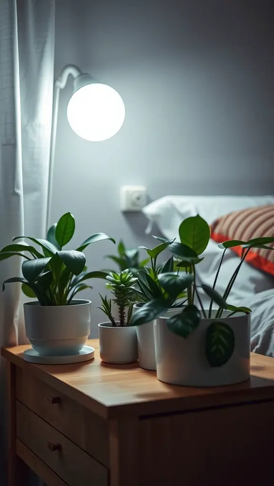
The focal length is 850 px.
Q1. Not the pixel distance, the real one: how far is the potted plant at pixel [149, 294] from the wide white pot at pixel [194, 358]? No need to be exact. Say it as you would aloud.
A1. twenty-four centimetres

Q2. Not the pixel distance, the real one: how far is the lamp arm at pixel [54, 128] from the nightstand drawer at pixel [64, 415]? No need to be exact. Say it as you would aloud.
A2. ninety-five centimetres

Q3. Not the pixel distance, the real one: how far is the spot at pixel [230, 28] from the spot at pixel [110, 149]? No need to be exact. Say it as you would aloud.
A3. sixty-seven centimetres

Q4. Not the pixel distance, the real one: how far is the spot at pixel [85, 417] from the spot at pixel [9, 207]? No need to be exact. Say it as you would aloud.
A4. seventy-three centimetres

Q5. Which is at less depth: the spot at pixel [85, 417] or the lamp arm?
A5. the spot at pixel [85, 417]

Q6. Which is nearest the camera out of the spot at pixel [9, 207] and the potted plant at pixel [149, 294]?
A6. the potted plant at pixel [149, 294]

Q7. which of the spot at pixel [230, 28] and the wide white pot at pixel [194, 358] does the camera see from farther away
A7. the spot at pixel [230, 28]

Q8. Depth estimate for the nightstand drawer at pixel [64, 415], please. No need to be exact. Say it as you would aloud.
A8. one hundred eighty-three centimetres

